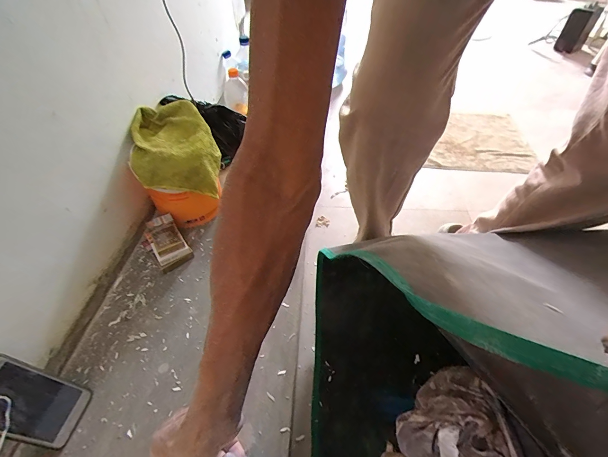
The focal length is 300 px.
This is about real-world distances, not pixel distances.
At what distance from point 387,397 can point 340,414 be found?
0.088 meters

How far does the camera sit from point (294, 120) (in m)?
0.209

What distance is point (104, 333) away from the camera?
1.665ft

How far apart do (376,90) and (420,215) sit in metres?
0.571

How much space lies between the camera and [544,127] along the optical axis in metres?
1.308

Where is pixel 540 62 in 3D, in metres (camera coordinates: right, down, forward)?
(1.212, -0.851, 1.558)

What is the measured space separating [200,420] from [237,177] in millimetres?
222

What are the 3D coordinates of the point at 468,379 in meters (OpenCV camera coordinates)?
(0.241, 0.221, 0.446)

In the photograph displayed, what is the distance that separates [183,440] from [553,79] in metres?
1.840

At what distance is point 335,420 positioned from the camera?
50.7 centimetres

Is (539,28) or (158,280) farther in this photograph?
(539,28)

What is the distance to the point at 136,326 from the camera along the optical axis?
1.703 feet

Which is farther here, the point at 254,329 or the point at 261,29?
the point at 254,329

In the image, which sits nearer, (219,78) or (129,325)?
(129,325)

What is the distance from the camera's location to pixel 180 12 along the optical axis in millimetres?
784

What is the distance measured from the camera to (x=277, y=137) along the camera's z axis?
8.56 inches

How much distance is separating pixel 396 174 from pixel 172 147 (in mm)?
416

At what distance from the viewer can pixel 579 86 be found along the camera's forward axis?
1.298 metres

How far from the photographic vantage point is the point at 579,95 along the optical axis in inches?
50.50

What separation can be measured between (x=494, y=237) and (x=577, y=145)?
18.6 cm

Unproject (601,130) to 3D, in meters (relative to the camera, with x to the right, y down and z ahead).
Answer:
(0.320, -0.106, 0.328)

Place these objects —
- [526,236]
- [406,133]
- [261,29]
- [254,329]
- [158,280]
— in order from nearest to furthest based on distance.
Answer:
[261,29] → [254,329] → [406,133] → [526,236] → [158,280]

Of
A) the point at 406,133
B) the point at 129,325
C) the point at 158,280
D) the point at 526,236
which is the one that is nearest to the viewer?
the point at 406,133
